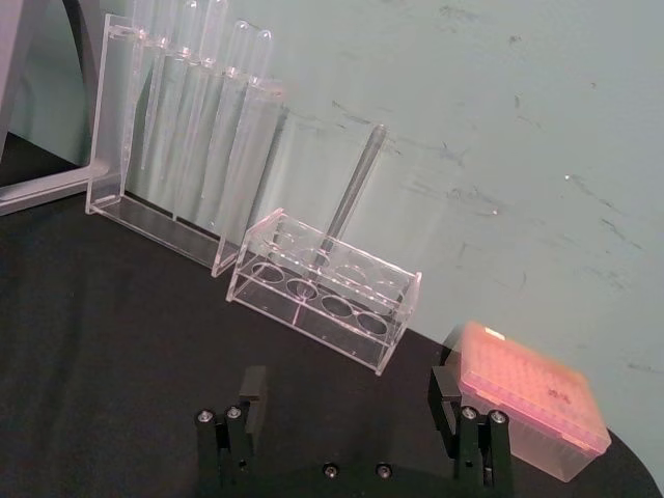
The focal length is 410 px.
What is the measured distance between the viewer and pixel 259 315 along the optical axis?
37.0 cm

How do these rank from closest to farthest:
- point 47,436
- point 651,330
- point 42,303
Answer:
1. point 47,436
2. point 42,303
3. point 651,330

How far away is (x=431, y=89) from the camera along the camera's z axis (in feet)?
1.16

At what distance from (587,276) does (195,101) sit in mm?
419

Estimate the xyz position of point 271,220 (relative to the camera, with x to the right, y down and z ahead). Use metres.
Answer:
(-0.058, -0.029, 0.411)

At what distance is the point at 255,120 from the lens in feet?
1.22

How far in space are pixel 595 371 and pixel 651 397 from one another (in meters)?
0.06

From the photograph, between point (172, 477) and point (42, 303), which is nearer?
point (172, 477)

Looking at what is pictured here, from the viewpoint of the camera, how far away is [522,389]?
0.34 meters

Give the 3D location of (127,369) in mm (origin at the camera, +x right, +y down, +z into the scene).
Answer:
(-137, 82, 275)

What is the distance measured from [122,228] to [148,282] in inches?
3.54

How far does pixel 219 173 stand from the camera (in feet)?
1.46

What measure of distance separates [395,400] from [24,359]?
268 mm

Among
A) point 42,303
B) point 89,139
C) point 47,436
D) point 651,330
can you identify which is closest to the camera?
point 47,436

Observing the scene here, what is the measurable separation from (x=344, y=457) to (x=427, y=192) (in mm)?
238

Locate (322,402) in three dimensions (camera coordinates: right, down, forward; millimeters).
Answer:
(-6, 117, 312)

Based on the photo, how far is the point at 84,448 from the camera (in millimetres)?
225

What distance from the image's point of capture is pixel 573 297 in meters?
0.38

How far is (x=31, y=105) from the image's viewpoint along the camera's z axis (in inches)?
19.07

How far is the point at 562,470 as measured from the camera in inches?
13.08

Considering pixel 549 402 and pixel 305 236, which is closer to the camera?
pixel 549 402

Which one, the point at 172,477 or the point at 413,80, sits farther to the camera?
the point at 413,80

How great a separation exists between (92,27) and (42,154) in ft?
0.65
